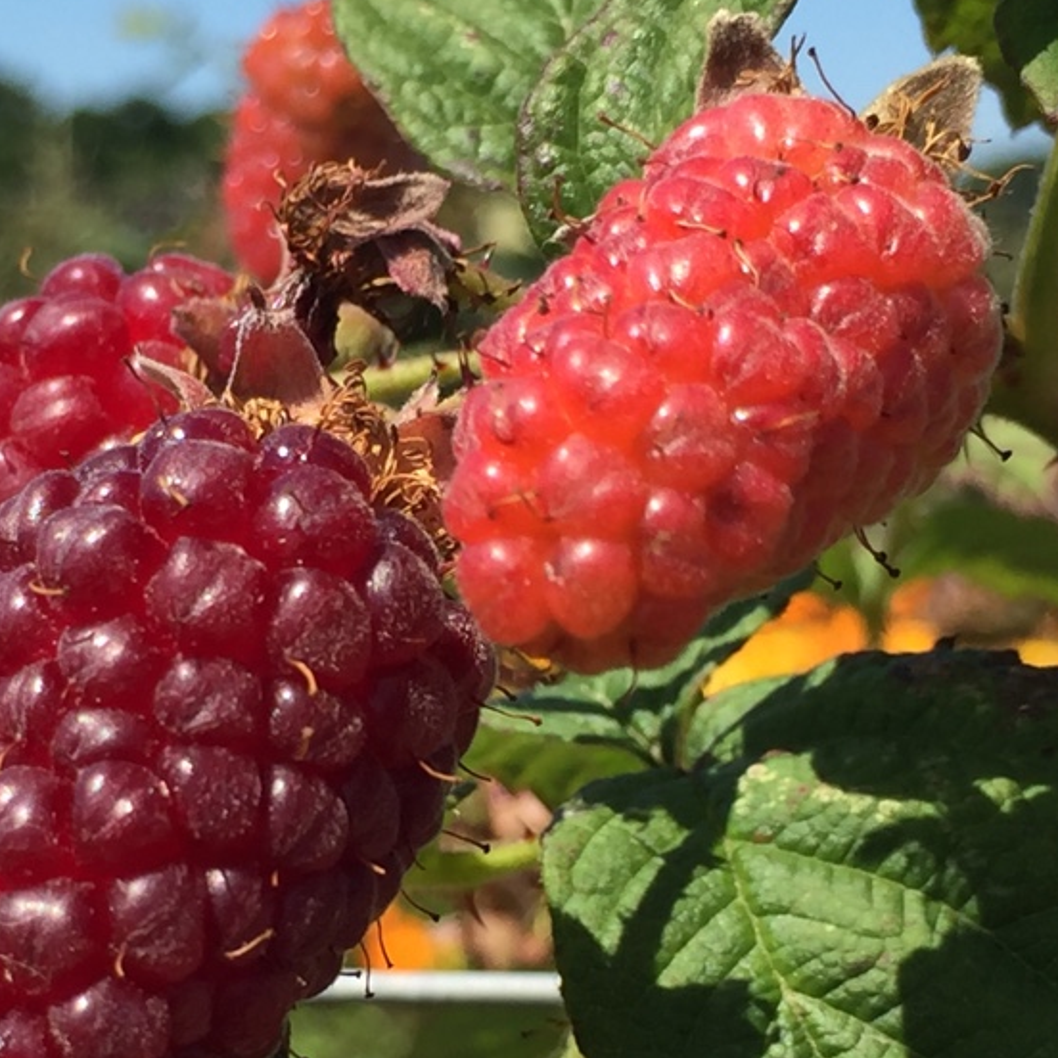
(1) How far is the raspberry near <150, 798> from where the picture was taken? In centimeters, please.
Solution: 12.9cm.
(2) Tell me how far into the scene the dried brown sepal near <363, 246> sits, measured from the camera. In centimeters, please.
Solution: 15.2cm.
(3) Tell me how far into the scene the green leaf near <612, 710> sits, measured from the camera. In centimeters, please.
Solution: 18.2cm.
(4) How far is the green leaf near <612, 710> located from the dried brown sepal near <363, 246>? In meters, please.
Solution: 0.041m.
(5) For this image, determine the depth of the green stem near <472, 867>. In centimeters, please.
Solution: 18.0cm.
